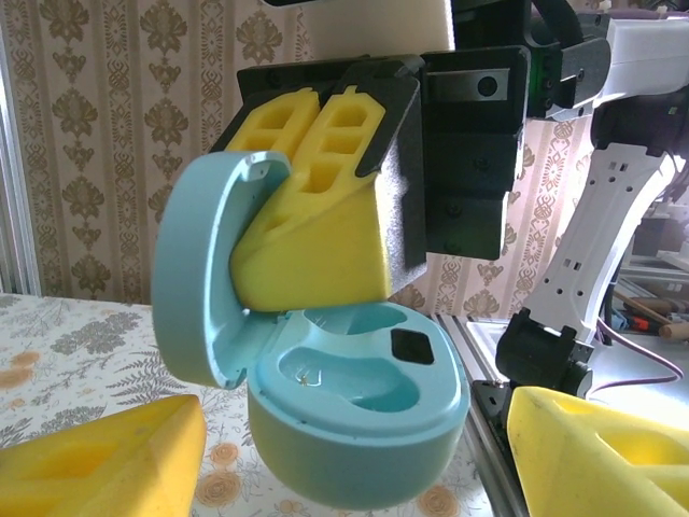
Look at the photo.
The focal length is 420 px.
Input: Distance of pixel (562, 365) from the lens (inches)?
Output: 15.4 inches
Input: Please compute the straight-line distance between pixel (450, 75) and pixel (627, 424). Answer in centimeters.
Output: 10.7 centimeters
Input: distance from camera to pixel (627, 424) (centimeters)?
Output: 7.2 centimeters
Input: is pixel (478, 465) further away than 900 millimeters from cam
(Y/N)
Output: N
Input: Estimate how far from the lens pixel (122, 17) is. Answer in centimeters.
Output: 61.0 centimeters
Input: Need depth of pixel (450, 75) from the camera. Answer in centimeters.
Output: 13.3 centimeters
